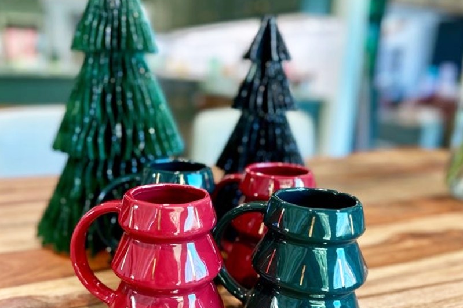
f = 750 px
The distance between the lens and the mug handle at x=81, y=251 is 22.4 inches.
